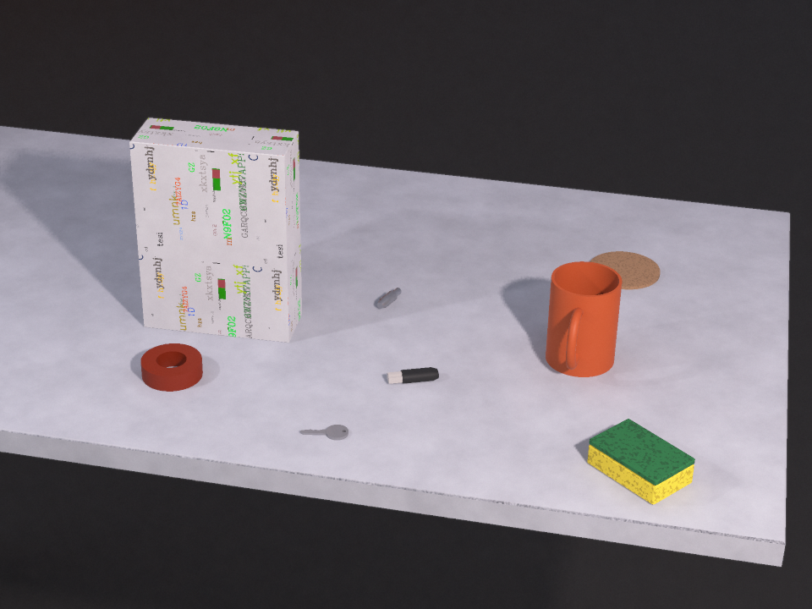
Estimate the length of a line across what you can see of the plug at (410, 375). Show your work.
True span ≈ 5.4 cm
Edge pixels: (387, 378), (438, 373)
Span in the image = sqrt((438 - 387)^2 + (378 - 373)^2) = 51 px
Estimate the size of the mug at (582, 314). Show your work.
True span ≈ 12.5 cm
Edge pixels: (576, 376), (588, 261)
Span in the image = sqrt((588 - 576)^2 + (376 - 261)^2) = 116 px
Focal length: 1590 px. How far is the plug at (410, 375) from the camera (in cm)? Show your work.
Distance = focal length * true span / span in the image = 1590 * 5.4 / 51 = 168.4 cm
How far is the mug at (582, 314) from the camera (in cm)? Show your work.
Distance = focal length * true span / span in the image = 1590 * 12.5 / 116 = 171.3 cm
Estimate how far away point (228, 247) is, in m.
1.694
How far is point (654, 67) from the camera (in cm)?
452.9
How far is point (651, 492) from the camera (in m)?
1.500
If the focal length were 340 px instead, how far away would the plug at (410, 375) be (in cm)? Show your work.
Distance = focal length * true span / span in the image = 340 * 5.4 / 51 = 36.0 cm
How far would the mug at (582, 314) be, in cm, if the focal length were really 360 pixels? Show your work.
Distance = focal length * true span / span in the image = 360 * 12.5 / 116 = 38.8 cm
